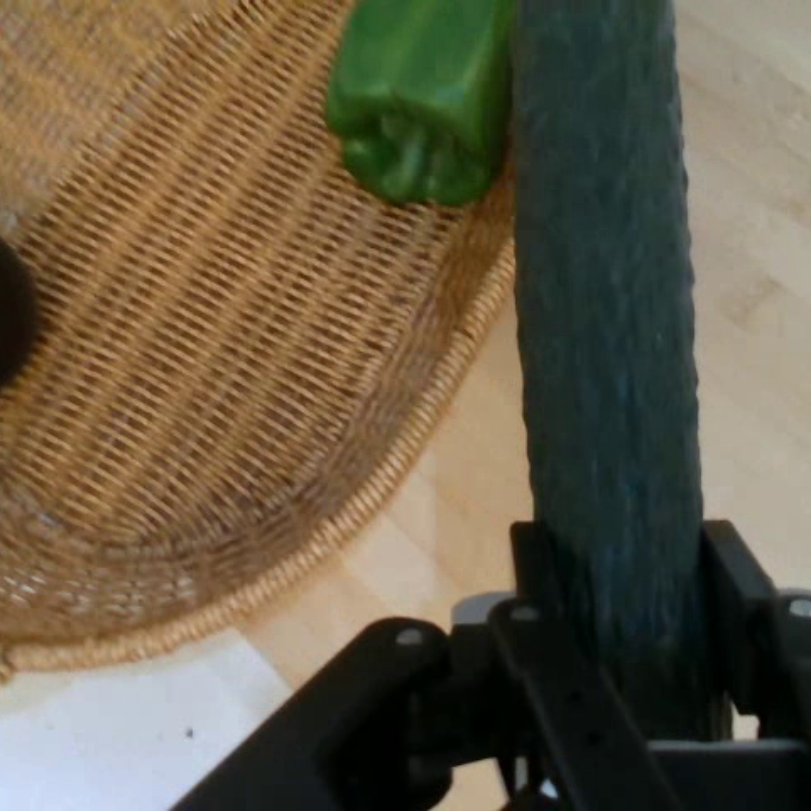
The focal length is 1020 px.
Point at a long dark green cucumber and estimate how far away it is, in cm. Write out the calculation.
Pixel: (604, 321)
Edges: (524, 377), (694, 363)
Size in pixels = sqrt((694 - 524)**2 + (377 - 363)**2) = 171 px
True size ~ 2.8 cm
Depth = focal length * true size / size in pixels = 1020 * 2.8 / 171 = 16.7 cm
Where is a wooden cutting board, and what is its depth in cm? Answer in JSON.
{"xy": [810, 338], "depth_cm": 38.4}
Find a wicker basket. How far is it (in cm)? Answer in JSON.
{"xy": [198, 408], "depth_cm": 40.2}
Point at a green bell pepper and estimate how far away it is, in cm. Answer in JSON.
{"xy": [421, 95], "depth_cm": 35.8}
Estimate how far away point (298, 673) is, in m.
0.367
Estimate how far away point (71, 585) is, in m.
0.378
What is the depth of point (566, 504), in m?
0.166
